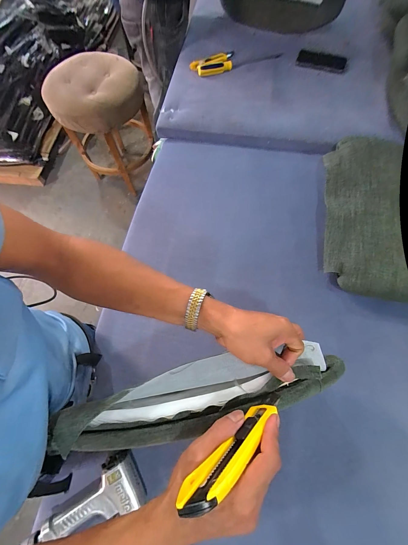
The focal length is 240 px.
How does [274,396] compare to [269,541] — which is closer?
[274,396]

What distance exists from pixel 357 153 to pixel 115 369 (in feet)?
2.586

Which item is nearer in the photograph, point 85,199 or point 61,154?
point 85,199

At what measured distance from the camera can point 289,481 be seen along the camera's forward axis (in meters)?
0.434

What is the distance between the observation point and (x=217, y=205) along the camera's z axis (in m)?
0.661

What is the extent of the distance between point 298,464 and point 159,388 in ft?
1.092

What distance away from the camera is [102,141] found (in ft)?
5.719

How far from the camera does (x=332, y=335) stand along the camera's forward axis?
1.705 feet

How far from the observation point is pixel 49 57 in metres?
1.590

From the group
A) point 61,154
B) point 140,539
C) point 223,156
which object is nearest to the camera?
point 140,539

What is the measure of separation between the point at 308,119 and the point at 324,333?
0.599 meters

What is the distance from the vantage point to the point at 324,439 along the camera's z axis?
17.82 inches

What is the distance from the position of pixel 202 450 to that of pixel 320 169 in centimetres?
66.8

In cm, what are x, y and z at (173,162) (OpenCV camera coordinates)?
(-9.5, -34.0, 73.0)

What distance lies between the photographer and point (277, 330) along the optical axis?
285mm

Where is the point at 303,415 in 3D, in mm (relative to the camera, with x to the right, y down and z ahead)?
(196, 281, 467)

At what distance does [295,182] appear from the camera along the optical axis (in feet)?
2.064

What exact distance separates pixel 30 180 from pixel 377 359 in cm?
209.0

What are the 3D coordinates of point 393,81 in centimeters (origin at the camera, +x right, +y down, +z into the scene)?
(53.3, -53.7, 66.9)

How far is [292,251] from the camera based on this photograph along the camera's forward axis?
0.588 metres

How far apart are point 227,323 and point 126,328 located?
349 mm

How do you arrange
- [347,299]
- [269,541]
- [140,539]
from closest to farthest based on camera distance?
[140,539] → [269,541] → [347,299]

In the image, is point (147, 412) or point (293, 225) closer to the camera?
point (147, 412)
